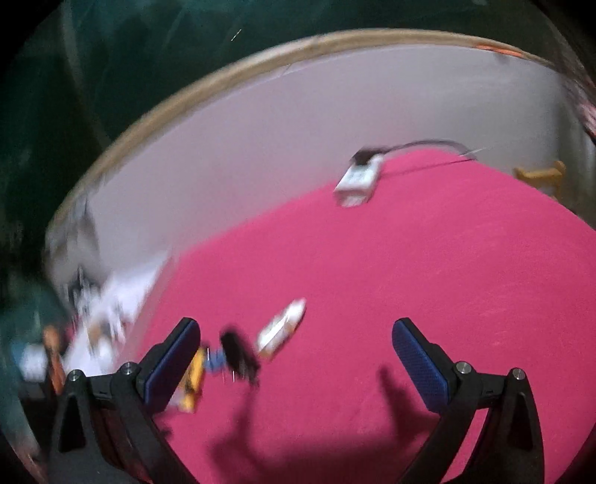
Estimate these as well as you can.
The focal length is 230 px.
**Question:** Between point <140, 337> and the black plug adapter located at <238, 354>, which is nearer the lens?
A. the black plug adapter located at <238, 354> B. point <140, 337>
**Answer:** A

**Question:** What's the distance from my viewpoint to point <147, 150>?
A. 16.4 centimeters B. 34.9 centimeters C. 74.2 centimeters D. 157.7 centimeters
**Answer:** B

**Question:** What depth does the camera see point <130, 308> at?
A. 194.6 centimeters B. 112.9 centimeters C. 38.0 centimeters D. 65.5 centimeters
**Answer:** C

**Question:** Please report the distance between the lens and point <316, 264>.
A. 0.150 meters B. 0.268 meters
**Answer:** B

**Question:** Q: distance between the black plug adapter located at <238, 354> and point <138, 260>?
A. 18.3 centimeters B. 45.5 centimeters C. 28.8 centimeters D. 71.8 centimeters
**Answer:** B

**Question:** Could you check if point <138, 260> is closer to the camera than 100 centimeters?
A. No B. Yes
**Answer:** B

